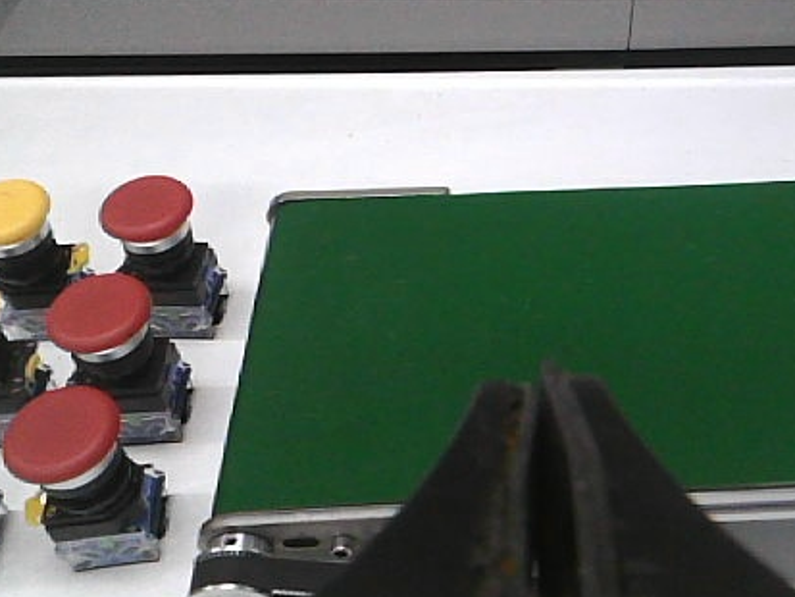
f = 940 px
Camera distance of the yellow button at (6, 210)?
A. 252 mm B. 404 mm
B. 404 mm
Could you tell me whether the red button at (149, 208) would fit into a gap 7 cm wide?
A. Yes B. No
A. Yes
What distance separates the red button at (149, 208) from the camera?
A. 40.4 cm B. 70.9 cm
A. 40.4 cm
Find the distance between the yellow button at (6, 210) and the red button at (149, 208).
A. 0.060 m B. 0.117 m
A. 0.060 m
